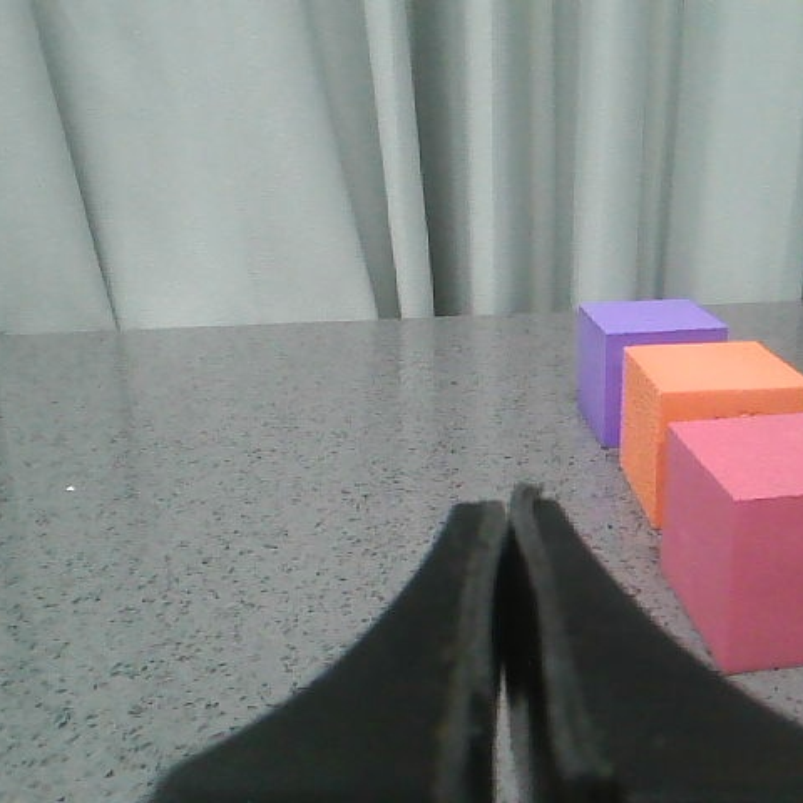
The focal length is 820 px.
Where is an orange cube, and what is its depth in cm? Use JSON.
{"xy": [678, 380], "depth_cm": 32.2}
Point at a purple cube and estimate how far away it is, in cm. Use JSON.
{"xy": [608, 325], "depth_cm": 40.2}
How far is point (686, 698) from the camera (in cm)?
6.8
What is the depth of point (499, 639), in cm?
9.9
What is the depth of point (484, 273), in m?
0.667
